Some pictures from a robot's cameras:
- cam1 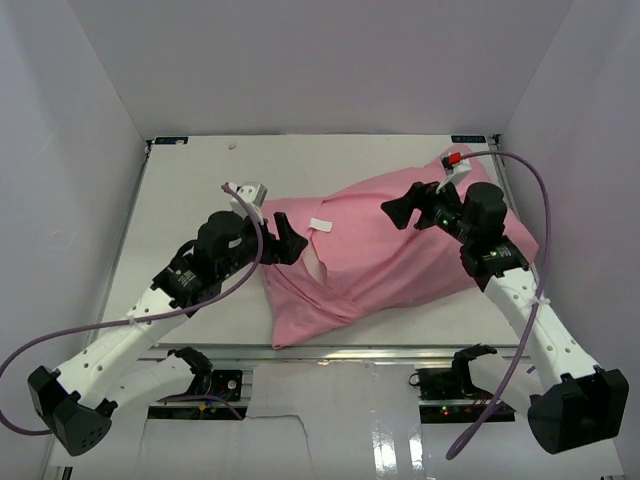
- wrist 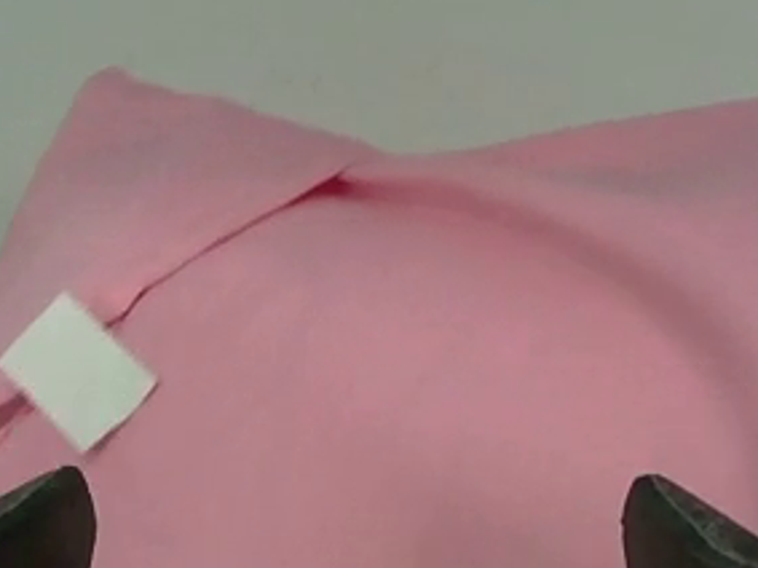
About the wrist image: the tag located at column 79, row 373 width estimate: 3.0 cm
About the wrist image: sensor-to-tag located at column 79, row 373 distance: 30.1 cm
